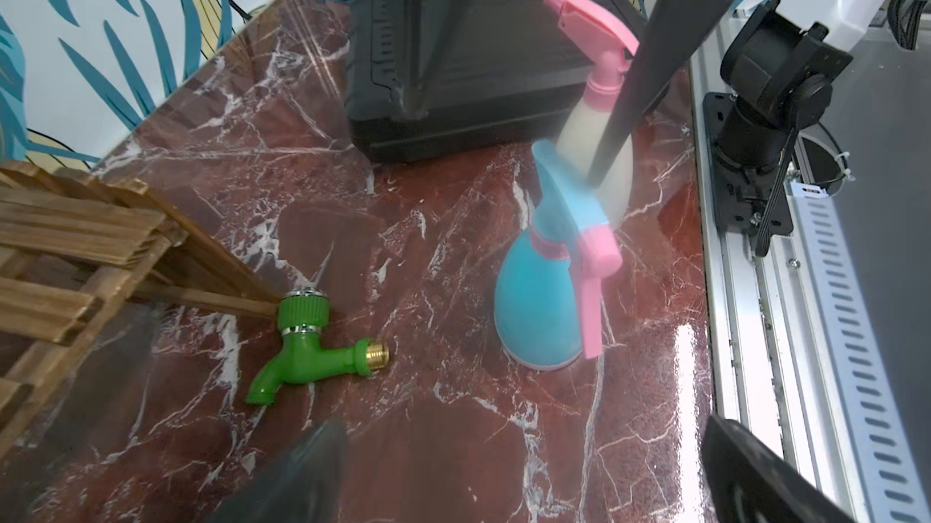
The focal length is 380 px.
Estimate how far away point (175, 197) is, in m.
0.432
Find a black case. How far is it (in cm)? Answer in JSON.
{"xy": [506, 93], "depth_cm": 41.0}
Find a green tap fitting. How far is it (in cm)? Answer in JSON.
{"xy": [304, 361], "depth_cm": 30.6}
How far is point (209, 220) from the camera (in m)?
0.413
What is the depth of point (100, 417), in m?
0.307
